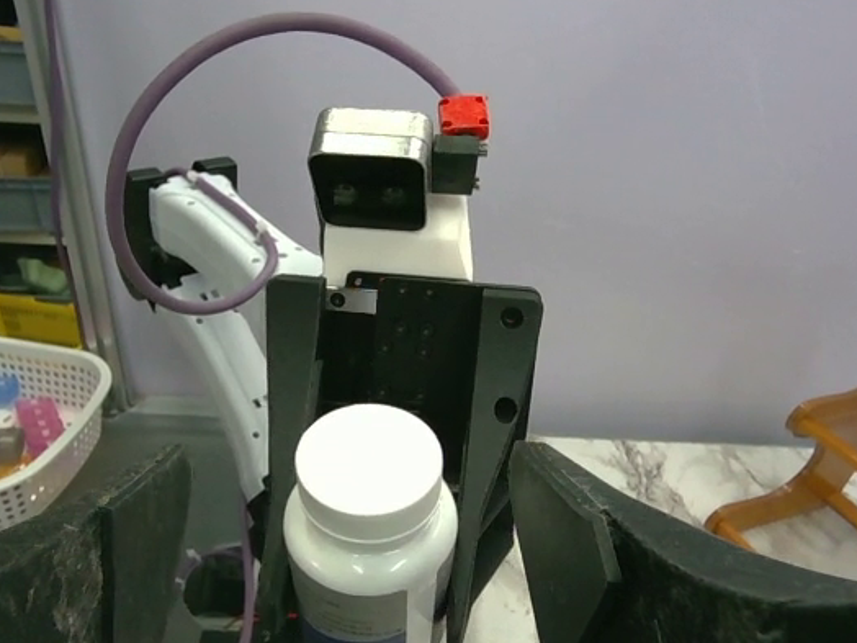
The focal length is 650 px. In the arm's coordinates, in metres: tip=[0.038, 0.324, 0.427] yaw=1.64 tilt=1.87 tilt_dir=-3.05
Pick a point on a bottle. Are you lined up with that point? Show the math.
Bottle: at (370, 544)
Where the gripper would land if lowered vertically: (347, 502)
Offset right in the picture ≈ 0.006 m
Offset up in the picture ≈ -0.002 m
Picture right, in the arm's axes = (cos(yaw), sin(yaw)) = (cos(1.64), sin(1.64)) = (-0.069, 0.998)
Picture up, in the arm's axes = (-sin(yaw), cos(yaw)) = (-0.998, -0.069)
Move = offset right × picture right + offset up × picture up = 0.006 × (-0.069, 0.998) + (-0.002) × (-0.998, -0.069) = (0.002, 0.006) m
New position = tip + move = (0.038, 0.324) + (0.002, 0.006) = (0.040, 0.330) m
Length of the move = √(0.002² + 0.006²) = 0.006 m
Lined up (within 0.02 m)? 0.006 < 0.02, so yes
